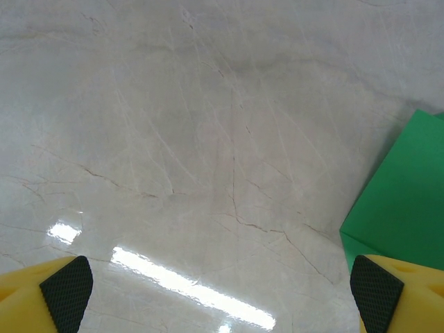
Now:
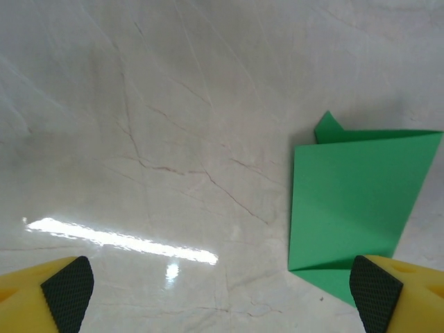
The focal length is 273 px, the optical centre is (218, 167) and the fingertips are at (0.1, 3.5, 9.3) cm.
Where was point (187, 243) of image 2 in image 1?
[263, 288]
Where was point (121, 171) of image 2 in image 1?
[223, 224]
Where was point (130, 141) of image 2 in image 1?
[232, 203]
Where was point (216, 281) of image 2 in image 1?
[282, 327]
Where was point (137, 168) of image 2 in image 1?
[234, 223]
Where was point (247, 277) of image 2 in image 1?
[311, 330]
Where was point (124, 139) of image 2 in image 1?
[228, 201]
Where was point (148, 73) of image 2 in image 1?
[251, 158]
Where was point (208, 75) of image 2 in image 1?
[292, 160]
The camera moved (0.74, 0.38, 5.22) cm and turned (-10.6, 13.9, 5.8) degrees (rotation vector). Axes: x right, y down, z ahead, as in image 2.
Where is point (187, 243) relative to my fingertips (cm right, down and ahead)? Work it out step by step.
Same point in image 1: (263, 288)
Lens distortion: small
Without the rotation = (263, 288) rotated by (10.6, -13.9, -5.8) degrees = (204, 229)
Parallax in x = 204 - 187 = 17 px
Pixels from centre = 204 - 218 = -14 px
Depth = (focal length · move right - pixels from centre · move ahead) / parallax = (273 · 0.74 - (-14) · 5.22) / 17 = (202.02 - (-73.08)) / 17 = 275.1 / 17 = 16.2 cm
Right of the camera = (x - centre x) · depth / focal length = (187 - 218) · 16.2 / 273 = -1.8 cm
Down from the camera = (y - centre y) · depth / focal length = (243 - 167) · 16.2 / 273 = 4.5 cm
Offset = (right, down, depth) - fingertips = (-1.8, 4.5, 16.2) - (0.1, 3.5, 9.3) = (-1.9, 1.0, 6.9) cm
Is that point where the fingertips would close? no
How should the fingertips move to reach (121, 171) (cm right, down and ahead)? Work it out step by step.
Same point in image 1: (223, 224)
Lens distortion: small
Without the rotation = (223, 224) rotated by (10.6, -13.9, -5.8) degrees = (160, 176)
Parallax in x = 160 - 121 = 39 px
Pixels from centre = 160 - 218 = -58 px
Depth = (focal length · move right - pixels from centre · move ahead) / parallax = (273 · 0.74 - (-58) · 5.22) / 39 = (202.02 - (-302.76)) / 39 = 504.78 / 39 = 12.9 cm
Right of the camera = (x - centre x) · depth / focal length = (121 - 218) · 12.9 / 273 = -4.6 cm
Down from the camera = (y - centre y) · depth / focal length = (171 - 167) · 12.9 / 273 = 0.2 cm
Offset = (right, down, depth) - fingertips = (-4.6, 0.2, 12.9) - (0.1, 3.5, 9.3) = (-4.7, -3.3, 3.6) cm
Is that point where the fingertips would close? no
